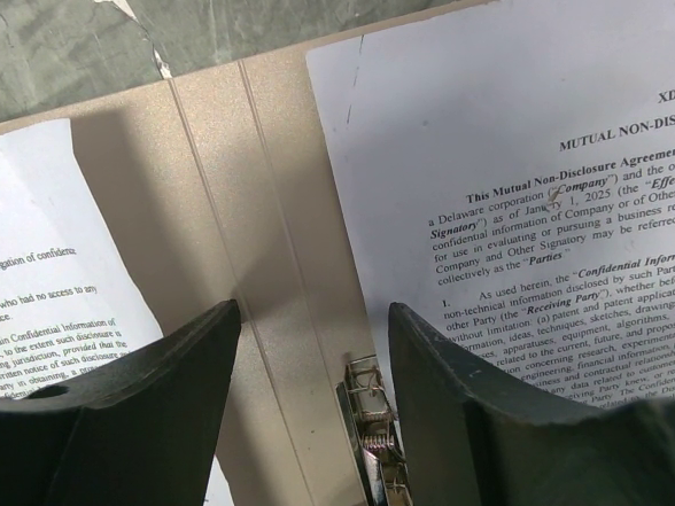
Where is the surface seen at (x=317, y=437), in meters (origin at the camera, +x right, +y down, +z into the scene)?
(-0.008, 0.070, 0.170)

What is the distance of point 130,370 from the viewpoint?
0.279 feet

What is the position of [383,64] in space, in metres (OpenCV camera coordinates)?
(0.013, -0.052, 0.125)

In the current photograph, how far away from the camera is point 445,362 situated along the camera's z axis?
9.3cm

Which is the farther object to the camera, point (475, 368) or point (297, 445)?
point (297, 445)

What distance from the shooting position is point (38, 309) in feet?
0.479

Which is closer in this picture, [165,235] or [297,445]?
[165,235]

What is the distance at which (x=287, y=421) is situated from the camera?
167 millimetres

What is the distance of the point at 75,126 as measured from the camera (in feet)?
0.419

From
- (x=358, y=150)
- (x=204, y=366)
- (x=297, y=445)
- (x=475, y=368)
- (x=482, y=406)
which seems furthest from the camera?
(x=297, y=445)

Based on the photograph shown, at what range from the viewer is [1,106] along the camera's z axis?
0.412 ft

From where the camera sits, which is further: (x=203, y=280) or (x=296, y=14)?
(x=203, y=280)

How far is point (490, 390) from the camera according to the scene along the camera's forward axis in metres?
0.077

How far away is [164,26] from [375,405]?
13.9cm

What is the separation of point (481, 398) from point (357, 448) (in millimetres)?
109

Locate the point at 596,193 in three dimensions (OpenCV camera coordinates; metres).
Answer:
(0.080, -0.019, 0.140)

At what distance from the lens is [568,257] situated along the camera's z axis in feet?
0.484

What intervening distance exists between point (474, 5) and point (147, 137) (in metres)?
0.099

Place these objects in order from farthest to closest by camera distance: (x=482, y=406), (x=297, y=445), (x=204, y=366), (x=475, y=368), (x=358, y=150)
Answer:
1. (x=297, y=445)
2. (x=358, y=150)
3. (x=204, y=366)
4. (x=475, y=368)
5. (x=482, y=406)

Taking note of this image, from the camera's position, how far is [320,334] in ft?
0.506

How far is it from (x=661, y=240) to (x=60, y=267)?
0.194m

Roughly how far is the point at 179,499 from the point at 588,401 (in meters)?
0.148

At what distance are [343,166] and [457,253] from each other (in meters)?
0.046
